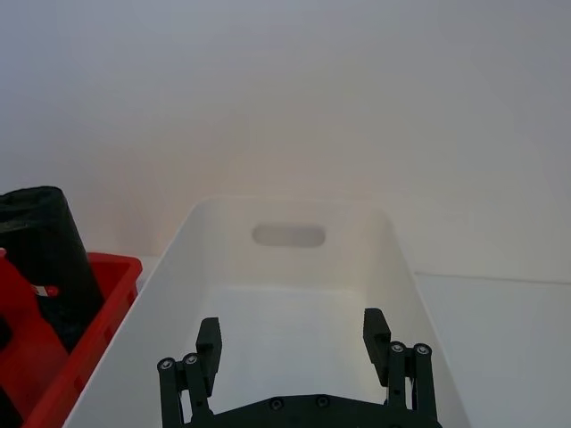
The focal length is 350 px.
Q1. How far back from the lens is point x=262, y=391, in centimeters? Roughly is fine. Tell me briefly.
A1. Relative to the camera, point x=262, y=391 sits at a depth of 30 cm.

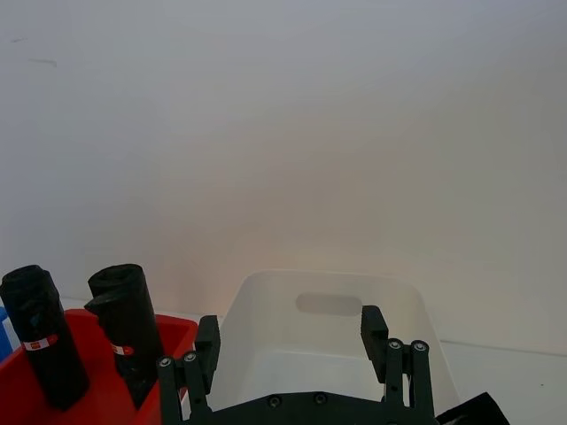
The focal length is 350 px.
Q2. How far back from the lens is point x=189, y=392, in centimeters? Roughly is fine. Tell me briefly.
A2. Relative to the camera, point x=189, y=392 sits at a depth of 13 cm.

